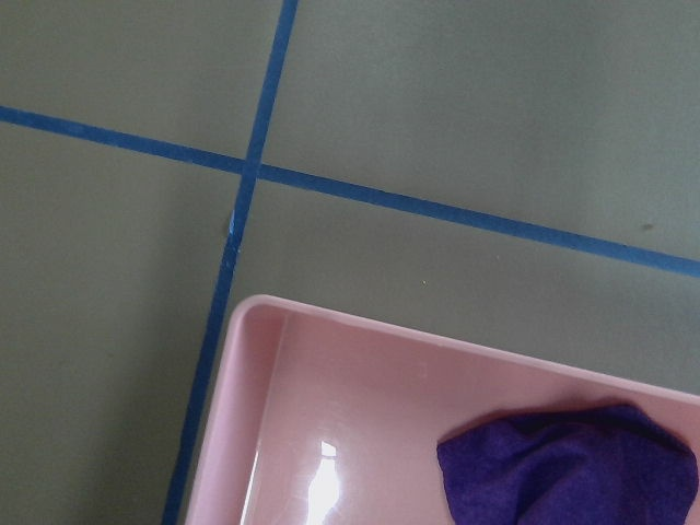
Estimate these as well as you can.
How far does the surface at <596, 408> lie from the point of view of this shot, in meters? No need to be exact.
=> That's 0.32 m.
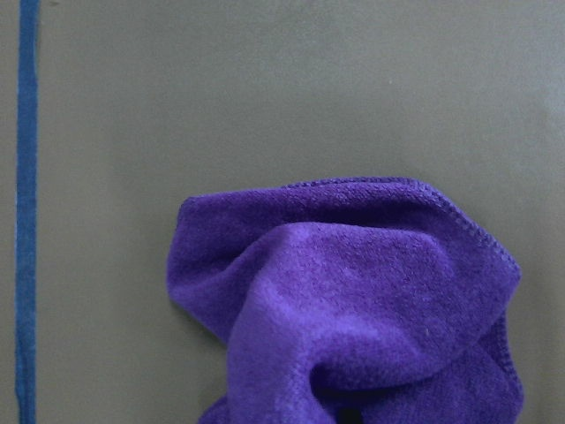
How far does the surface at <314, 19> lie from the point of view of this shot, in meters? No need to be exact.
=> That's 0.19 m.
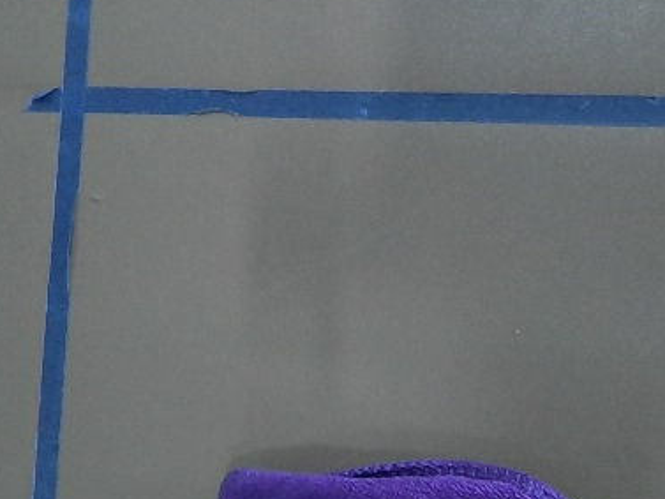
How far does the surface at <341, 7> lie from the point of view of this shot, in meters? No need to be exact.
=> That's 0.30 m.
